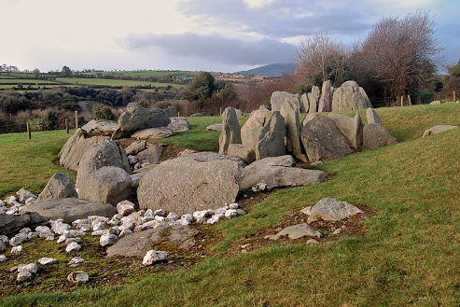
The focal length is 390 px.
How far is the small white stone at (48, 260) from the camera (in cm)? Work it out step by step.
Opposite edges: (37, 261), (57, 261)
True size ≈ 41.5 cm
Size in the image = 57 − 37 = 20 px
Depth = focal length × true size / size in the image = 390 × 41.5 / 20 = 809.2 cm
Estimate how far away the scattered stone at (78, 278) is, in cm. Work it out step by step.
Opposite edges: (67, 277), (89, 277)
True size ≈ 40.9 cm
Size in the image = 89 − 67 = 22 px
Depth = focal length × true size / size in the image = 390 × 40.9 / 22 = 725.0 cm
